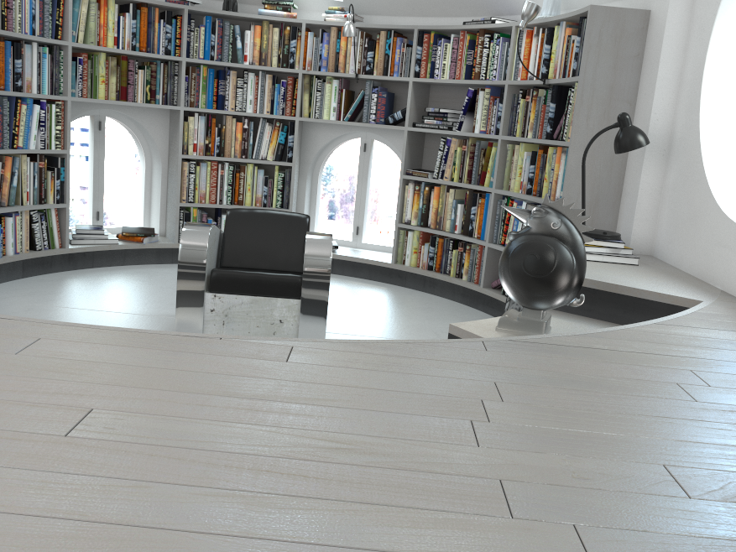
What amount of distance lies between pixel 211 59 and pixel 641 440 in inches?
205

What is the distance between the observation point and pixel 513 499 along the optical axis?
49.4 inches

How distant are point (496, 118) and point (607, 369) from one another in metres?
3.65

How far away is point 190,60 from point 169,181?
102 centimetres

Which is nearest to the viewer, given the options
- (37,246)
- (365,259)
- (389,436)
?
(389,436)

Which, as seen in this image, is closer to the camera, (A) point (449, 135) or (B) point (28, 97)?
(B) point (28, 97)

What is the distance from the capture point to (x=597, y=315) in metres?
3.33

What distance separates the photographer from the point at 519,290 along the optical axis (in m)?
2.87

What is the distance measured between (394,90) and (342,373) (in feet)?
15.7

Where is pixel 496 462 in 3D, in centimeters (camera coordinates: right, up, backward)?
(24, -35, -139)

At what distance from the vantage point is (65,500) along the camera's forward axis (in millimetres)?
1115

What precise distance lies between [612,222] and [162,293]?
3006mm

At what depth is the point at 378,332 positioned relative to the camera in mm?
4693

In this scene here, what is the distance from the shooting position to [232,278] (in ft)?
13.1

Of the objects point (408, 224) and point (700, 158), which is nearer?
point (700, 158)

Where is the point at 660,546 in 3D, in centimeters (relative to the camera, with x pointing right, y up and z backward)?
(45, -41, -115)

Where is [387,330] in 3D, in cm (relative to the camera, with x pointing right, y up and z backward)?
(12, -35, -477)

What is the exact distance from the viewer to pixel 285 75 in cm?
634

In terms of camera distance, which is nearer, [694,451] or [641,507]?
[641,507]

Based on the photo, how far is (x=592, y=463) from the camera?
1425 mm

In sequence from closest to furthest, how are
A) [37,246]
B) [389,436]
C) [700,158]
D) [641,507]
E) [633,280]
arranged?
[641,507], [389,436], [633,280], [700,158], [37,246]

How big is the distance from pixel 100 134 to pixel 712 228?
7642 mm

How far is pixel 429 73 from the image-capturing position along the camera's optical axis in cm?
576
